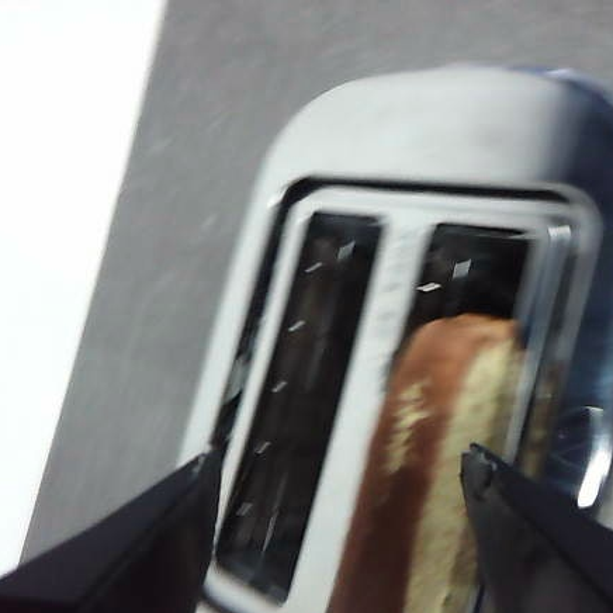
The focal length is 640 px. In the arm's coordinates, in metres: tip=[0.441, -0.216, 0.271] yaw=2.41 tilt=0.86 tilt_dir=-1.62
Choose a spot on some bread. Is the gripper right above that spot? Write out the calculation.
Bread: at (439, 480)
Where the gripper would land: (394, 472)
Error right in the picture ≈ 0.007 m
Error up in the picture ≈ -0.002 m
Picture right, in the arm's axes = (cos(yaw), sin(yaw)) = (cos(2.41), sin(2.41)) = (-0.744, 0.668)
Picture up, in the arm's axes = (-sin(yaw), cos(yaw)) = (-0.668, -0.744)
Move = error right × picture right + error up × picture up = 0.007 × (-0.744, 0.668) + (-0.002) × (-0.668, -0.744) = (-0.004, 0.006) m
Target = tip + move = (0.441, -0.216) + (-0.004, 0.006) = (0.437, -0.210) m
Distance to move = √((-0.004)² + 0.006²) = 0.007 m
Lined up (within 0.02 m)? 0.007 < 0.02, so yes
